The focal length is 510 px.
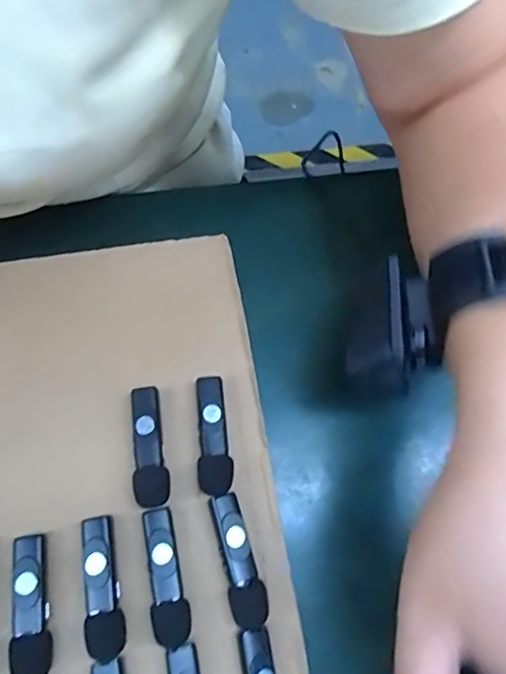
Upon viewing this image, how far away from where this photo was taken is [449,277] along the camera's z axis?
0.227m

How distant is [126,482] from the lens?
0.938 feet

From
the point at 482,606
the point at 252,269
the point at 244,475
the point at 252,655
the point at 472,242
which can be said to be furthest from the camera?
the point at 252,269

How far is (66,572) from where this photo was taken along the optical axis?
0.269 meters

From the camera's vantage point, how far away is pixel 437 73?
9.46 inches

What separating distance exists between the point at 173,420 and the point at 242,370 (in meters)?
0.051

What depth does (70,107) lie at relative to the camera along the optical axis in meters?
0.218

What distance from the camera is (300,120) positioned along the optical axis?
1290 mm

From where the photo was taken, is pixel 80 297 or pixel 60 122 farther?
pixel 80 297

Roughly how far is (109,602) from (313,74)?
4.463ft

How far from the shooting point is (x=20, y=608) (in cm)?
24.7

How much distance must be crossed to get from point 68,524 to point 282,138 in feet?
4.006

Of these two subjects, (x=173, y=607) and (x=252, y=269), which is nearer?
(x=173, y=607)

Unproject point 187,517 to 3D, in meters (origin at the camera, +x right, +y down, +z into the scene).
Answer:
(-0.036, 0.100, 0.282)

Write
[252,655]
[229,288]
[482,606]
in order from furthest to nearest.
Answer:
[229,288] > [252,655] > [482,606]

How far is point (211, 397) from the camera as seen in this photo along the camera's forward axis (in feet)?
0.950

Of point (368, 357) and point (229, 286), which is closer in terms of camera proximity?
point (368, 357)

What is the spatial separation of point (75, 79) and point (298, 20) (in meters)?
1.273

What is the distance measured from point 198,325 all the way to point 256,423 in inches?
2.83

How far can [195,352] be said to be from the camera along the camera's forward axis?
1.029 feet

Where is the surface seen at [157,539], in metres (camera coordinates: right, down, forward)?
(-0.049, 0.105, 0.262)

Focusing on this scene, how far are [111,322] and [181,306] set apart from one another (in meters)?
0.044

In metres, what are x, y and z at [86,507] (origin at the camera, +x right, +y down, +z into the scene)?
(-0.092, 0.094, 0.280)
